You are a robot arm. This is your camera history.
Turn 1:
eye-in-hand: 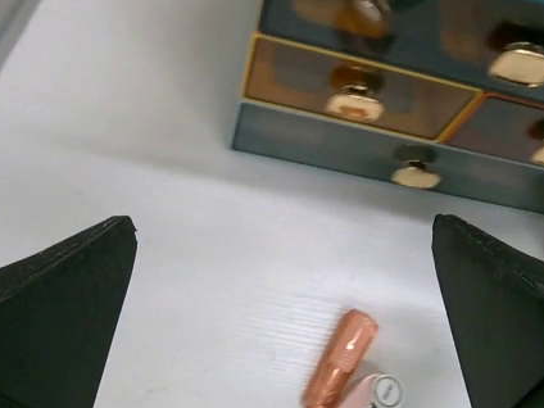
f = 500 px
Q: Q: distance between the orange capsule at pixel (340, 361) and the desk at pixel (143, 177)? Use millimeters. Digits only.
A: 218
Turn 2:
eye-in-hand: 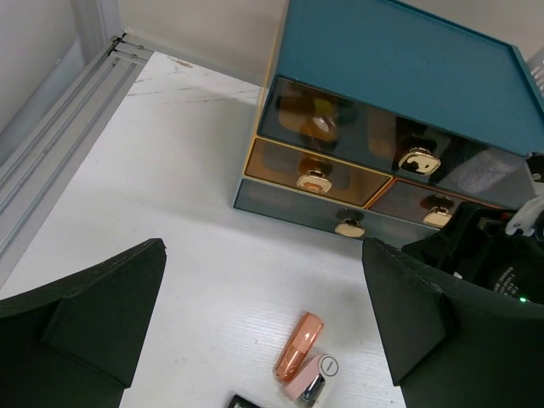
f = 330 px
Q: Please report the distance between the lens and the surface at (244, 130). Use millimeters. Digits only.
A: 557
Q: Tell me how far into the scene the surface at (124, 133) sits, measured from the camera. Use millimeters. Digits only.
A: 489
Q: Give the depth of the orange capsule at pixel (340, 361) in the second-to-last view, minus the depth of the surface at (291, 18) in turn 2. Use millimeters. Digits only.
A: 53
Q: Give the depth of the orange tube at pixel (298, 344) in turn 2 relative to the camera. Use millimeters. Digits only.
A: 391
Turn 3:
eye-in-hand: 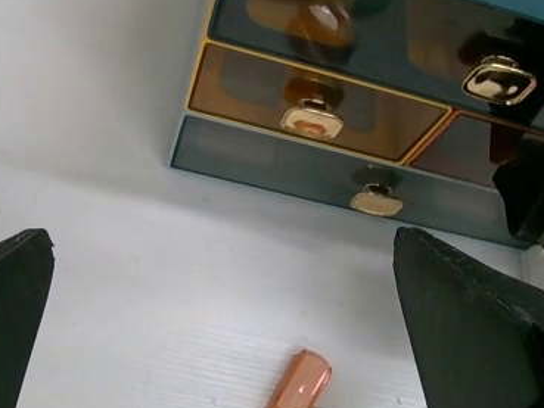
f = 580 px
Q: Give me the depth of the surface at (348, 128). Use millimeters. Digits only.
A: 390
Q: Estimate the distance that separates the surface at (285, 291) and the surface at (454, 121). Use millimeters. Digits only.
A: 175
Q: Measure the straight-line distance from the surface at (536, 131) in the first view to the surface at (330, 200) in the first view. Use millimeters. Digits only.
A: 180
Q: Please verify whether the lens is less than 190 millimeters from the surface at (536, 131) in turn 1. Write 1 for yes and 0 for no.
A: 0
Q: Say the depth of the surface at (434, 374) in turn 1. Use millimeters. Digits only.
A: 406
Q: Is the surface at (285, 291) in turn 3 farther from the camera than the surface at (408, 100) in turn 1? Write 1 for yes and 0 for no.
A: 1
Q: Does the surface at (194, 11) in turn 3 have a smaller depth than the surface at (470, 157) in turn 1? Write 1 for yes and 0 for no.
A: 0
